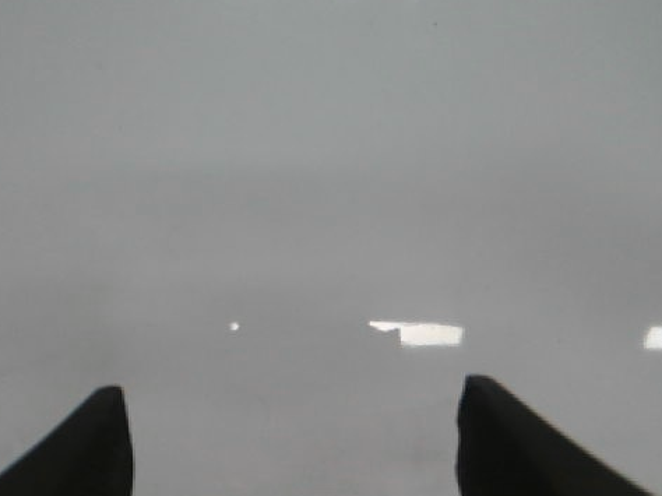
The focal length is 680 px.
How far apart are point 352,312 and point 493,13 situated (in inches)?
5.84

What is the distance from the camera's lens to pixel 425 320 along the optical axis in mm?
312

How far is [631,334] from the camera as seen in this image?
0.316 m

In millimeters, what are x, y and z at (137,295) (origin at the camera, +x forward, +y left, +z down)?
(307, 88, 22)

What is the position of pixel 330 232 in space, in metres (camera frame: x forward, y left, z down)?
(0.310, 0.000, -0.007)

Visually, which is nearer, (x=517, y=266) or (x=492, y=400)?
(x=492, y=400)

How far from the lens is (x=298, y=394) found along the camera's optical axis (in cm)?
30.9

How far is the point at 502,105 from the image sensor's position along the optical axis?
31.3 centimetres

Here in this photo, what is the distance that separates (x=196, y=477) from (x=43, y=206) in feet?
0.462

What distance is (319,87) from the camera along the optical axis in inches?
12.20

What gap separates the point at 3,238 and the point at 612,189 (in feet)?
0.904

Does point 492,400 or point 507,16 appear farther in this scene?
point 507,16

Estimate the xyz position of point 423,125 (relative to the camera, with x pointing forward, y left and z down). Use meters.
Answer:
(0.312, -0.042, -0.056)

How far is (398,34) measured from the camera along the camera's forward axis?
0.311m

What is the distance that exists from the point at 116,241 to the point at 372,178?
12.0cm

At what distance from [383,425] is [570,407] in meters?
0.084

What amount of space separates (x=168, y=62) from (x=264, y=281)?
0.109 meters

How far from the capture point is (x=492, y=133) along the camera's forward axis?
313mm

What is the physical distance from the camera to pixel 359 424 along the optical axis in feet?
1.019

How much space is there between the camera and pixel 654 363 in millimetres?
316
